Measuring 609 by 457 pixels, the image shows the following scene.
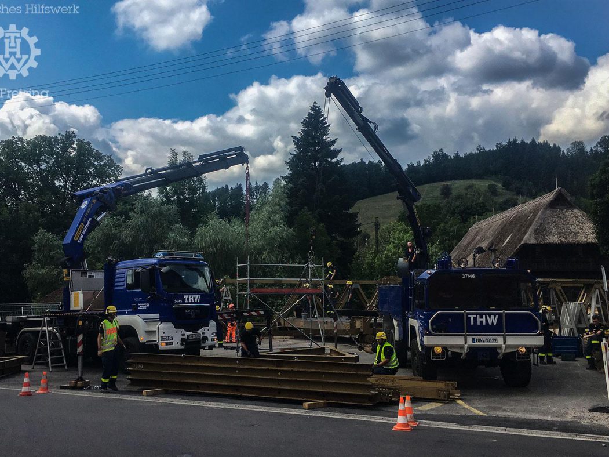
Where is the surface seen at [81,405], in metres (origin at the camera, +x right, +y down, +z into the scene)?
(-4.02, 3.19, 10.98)

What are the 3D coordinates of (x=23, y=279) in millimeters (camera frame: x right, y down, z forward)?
(-22525, 4064, 48581)

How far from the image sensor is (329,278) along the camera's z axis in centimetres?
2384

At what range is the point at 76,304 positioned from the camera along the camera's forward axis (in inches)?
682

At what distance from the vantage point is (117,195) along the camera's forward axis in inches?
792

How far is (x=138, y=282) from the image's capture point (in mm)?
15348

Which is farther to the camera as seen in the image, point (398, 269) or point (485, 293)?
point (398, 269)

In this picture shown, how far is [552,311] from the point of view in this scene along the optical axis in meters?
19.1

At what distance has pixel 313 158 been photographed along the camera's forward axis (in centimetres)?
6466

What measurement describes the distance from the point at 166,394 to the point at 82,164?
47517 mm

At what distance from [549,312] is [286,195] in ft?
110

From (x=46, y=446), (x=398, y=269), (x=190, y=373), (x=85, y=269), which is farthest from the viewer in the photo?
(x=85, y=269)

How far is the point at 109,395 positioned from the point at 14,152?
156 feet

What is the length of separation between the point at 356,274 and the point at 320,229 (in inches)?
282

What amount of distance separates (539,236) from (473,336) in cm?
2265

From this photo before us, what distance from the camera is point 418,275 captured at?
14260mm

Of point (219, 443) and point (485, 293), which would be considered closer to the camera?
point (219, 443)

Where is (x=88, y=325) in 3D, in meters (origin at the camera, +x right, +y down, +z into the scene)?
(-5.94, 2.67, 16.73)

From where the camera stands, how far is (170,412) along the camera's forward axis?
10253 mm

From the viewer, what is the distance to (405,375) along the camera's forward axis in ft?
49.0

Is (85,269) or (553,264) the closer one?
(85,269)

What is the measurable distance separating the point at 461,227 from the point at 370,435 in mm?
71476

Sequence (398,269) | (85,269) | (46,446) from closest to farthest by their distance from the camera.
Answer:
(46,446) → (398,269) → (85,269)
